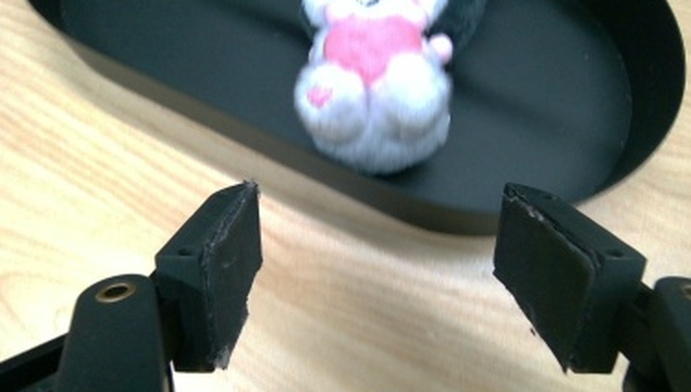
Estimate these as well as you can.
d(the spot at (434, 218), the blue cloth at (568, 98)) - can't see any blue cloth
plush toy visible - yes
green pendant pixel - can't see any green pendant
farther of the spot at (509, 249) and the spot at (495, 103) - the spot at (495, 103)
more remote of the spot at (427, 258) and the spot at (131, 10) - the spot at (131, 10)
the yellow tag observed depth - can't see any yellow tag
